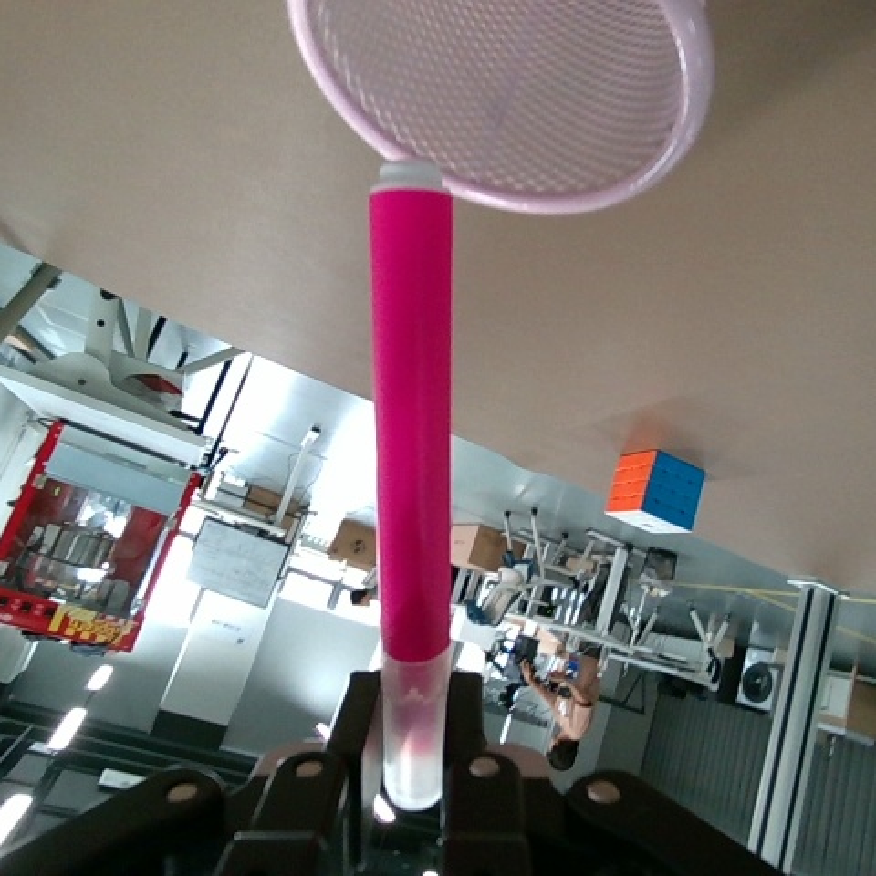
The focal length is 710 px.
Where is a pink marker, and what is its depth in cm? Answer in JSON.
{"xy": [415, 420], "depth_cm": 12.5}
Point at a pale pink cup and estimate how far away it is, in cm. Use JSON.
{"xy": [510, 92], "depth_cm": 18.4}
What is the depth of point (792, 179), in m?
0.274
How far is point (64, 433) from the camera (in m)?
1.965
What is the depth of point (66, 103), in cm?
37.4
